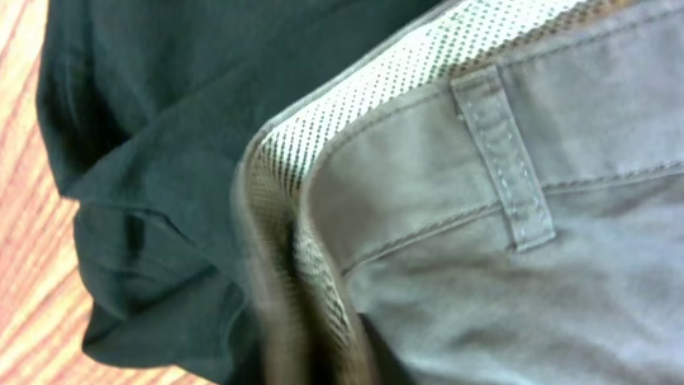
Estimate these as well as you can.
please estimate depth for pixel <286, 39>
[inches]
4.1in
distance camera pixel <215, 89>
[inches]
4.3in
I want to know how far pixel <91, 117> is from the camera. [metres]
0.121m
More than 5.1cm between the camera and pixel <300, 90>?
Yep
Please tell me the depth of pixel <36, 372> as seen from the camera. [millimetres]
191mm
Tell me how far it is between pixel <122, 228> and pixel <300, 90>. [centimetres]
8.3cm
